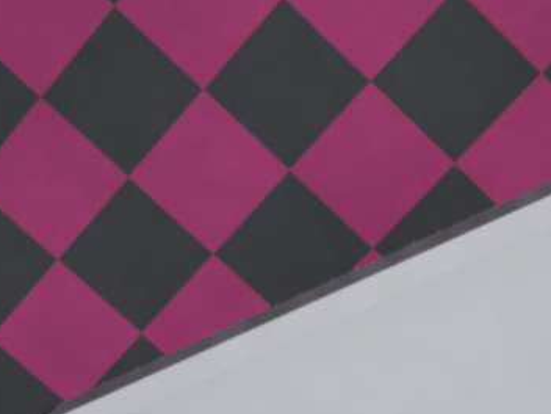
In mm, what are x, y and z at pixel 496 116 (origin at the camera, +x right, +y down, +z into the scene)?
(46, -19, 130)

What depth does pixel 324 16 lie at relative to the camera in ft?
0.428

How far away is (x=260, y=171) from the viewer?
0.436 ft

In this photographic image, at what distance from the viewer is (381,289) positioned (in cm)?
12.0

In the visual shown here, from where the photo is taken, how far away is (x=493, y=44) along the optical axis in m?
0.129

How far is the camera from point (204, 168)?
5.25 inches

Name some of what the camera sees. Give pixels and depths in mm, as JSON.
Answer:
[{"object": "tray", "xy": [471, 399], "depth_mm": 131}]

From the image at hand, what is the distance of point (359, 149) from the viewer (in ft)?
0.432

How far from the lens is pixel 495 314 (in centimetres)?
13.0

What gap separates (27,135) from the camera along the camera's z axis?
135mm
